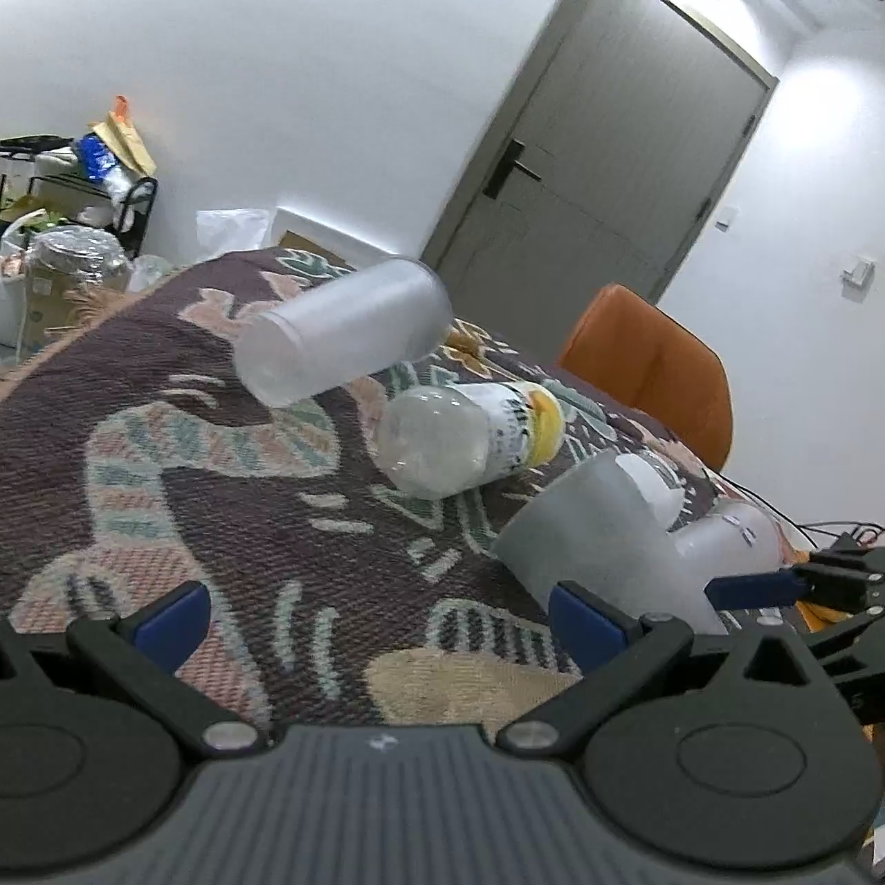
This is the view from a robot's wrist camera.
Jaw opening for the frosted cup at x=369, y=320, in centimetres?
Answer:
5.9 cm
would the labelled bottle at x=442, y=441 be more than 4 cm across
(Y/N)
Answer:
Y
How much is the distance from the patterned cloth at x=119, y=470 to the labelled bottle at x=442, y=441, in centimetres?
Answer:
15.3 cm
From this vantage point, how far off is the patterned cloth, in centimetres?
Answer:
19.4 cm
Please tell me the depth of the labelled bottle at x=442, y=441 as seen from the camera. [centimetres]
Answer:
25.6 cm
